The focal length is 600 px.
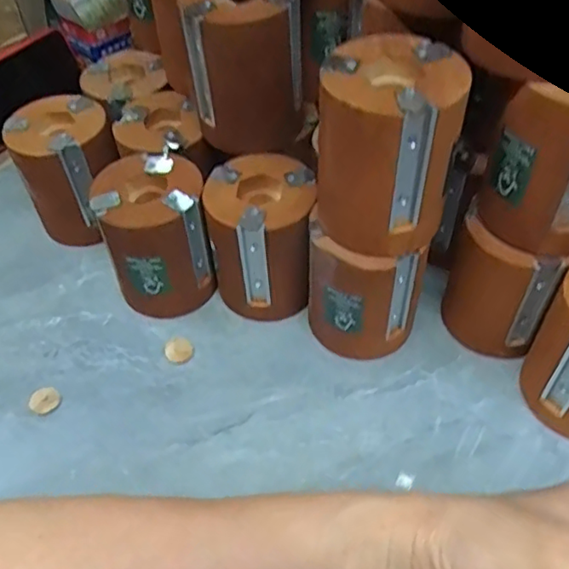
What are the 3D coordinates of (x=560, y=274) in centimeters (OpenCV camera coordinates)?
(16.3, -0.6, 35.7)

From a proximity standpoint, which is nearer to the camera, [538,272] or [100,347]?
[538,272]

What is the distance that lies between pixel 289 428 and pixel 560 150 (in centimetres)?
23.5

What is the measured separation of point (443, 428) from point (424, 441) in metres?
0.02

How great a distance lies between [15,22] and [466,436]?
54.4cm

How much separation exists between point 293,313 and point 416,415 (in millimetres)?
115

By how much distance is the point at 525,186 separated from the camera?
1.092 ft

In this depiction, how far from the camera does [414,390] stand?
41.7cm

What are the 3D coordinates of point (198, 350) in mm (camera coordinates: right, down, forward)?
(-63, 48, 442)

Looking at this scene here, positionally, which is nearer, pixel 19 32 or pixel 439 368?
pixel 439 368

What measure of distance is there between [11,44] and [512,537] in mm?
585

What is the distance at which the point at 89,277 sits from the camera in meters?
0.49

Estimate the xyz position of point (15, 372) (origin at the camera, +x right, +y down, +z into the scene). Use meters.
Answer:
(-0.194, 0.064, 0.435)

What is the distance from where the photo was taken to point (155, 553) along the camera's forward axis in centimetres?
21.8

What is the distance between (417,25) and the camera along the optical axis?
356 millimetres

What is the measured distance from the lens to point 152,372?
1.418 ft

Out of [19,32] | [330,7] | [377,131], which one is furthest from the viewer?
[19,32]

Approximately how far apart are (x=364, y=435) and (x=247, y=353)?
103mm

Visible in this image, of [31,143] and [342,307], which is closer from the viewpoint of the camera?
[342,307]

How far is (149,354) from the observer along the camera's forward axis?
442 millimetres

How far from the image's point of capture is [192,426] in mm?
406

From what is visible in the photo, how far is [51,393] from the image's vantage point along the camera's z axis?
420mm

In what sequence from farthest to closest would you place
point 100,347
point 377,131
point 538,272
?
point 100,347
point 538,272
point 377,131
